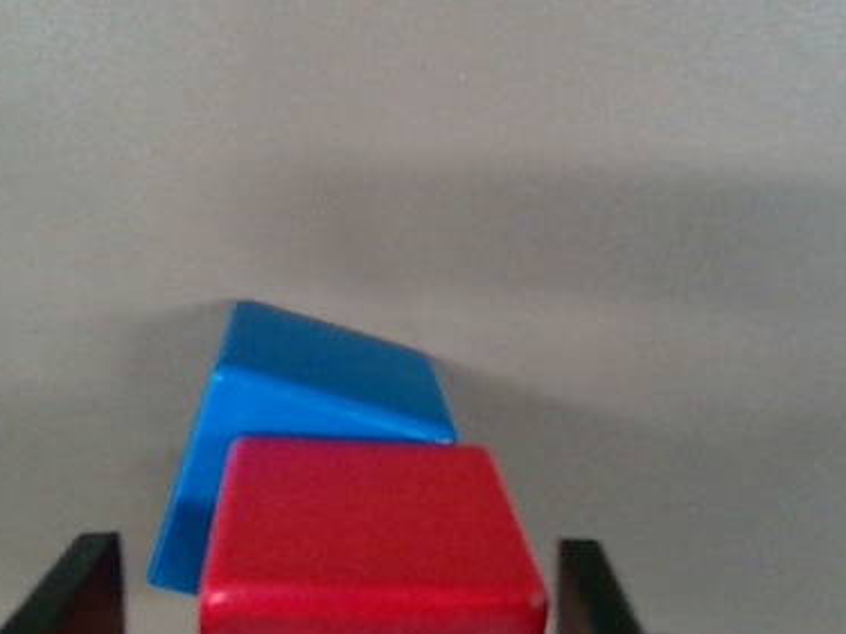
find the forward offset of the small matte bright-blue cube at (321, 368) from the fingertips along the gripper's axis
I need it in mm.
25 mm from the fingertips.
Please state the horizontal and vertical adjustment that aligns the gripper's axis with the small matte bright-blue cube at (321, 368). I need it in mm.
You'd move 7 mm left and 33 mm up.
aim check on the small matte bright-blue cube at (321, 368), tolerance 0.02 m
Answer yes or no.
no
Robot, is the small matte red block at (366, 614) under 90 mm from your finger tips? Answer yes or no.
yes
